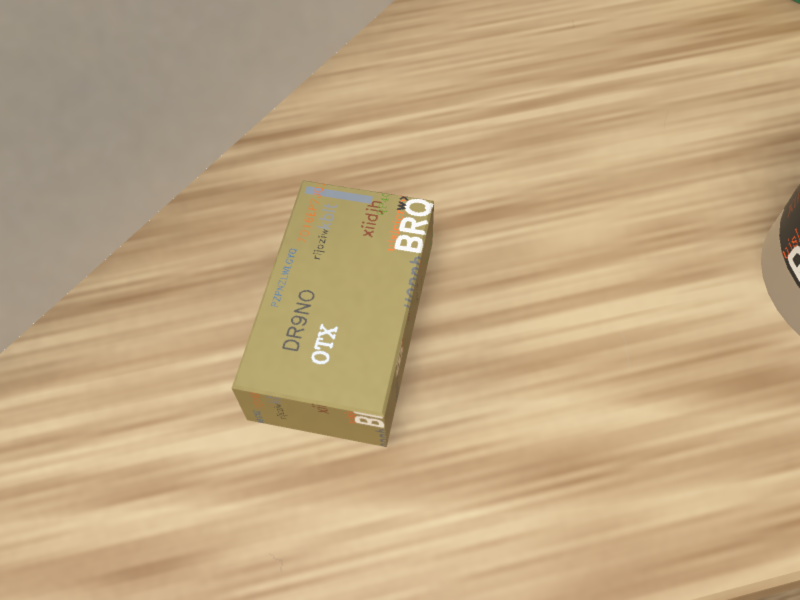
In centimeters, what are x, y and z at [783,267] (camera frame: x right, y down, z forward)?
(11.6, -1.0, 23.9)

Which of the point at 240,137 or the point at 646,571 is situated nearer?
the point at 646,571

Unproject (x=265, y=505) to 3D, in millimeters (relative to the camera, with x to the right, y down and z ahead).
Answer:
(-37, 57, 217)

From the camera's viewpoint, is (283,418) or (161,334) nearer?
(283,418)

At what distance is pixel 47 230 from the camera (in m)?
0.231

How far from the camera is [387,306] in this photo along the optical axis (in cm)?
22.1

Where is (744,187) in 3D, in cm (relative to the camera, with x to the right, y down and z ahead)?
(11.8, -3.9, 27.0)

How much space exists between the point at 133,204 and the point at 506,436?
14.0 cm

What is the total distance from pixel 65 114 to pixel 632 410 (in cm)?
17.9

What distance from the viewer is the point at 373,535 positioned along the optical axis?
0.698 ft

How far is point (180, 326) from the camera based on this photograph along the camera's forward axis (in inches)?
9.69

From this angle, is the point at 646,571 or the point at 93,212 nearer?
the point at 646,571

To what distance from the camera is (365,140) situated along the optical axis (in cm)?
28.3

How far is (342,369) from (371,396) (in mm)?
11

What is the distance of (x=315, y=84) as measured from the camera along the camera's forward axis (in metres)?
0.298

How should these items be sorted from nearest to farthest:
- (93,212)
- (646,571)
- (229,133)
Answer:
(646,571) → (93,212) → (229,133)

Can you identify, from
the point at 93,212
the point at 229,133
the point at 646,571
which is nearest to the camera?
the point at 646,571

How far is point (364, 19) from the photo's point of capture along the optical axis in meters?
0.310

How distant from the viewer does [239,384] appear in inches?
8.24

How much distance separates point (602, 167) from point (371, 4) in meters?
0.112

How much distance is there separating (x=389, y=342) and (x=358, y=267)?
2.6 cm

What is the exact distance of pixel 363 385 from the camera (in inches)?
8.21
